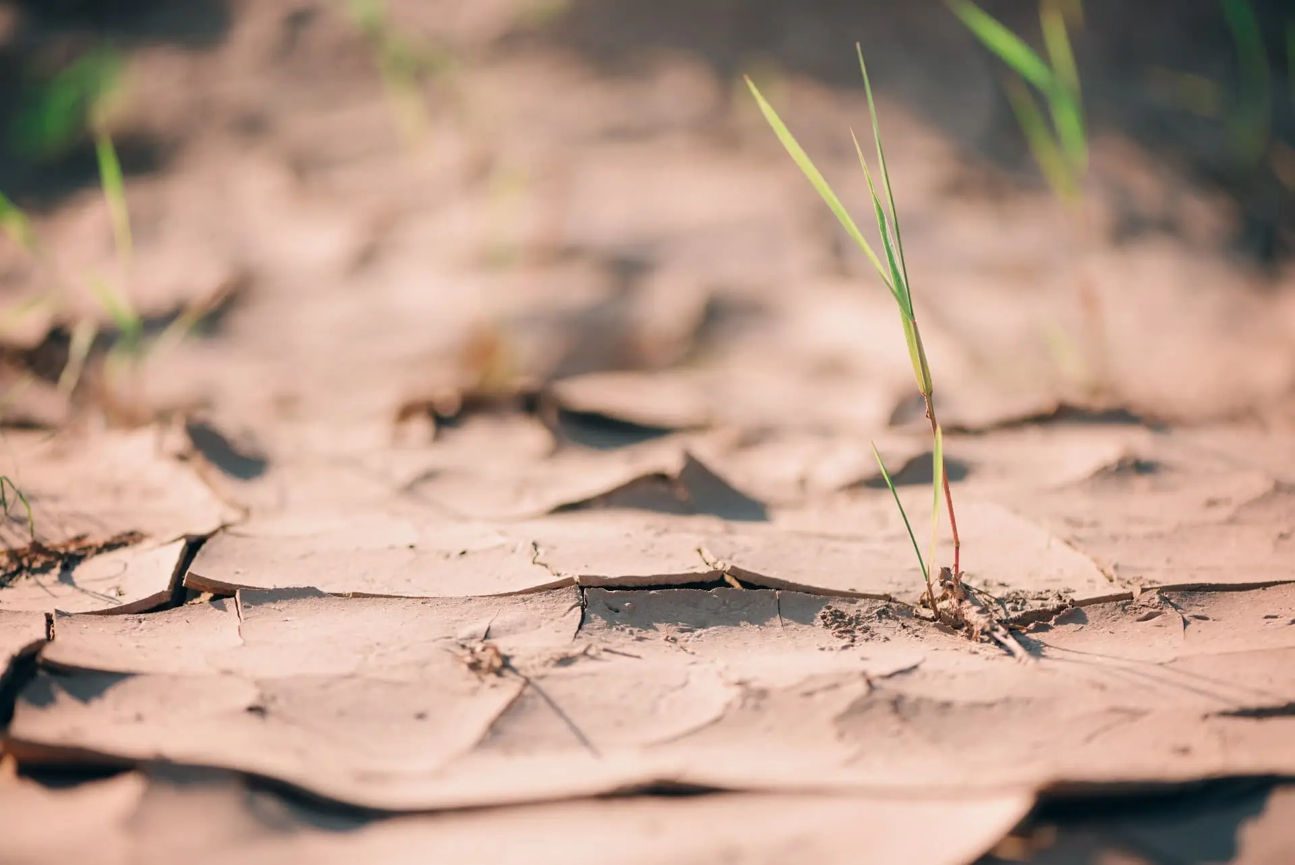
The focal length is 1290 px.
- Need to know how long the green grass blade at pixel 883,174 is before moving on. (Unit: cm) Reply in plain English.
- The estimate for the length of the green grass blade at pixel 883,174 is 5.5 cm.
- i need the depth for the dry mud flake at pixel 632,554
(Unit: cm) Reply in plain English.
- Relative to the camera, the dry mud flake at pixel 632,554 sits at a depth of 31.2 cm.
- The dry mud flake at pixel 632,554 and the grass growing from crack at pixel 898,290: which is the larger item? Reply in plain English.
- In reality, between the dry mud flake at pixel 632,554 and the grass growing from crack at pixel 898,290, the bigger object is the dry mud flake.
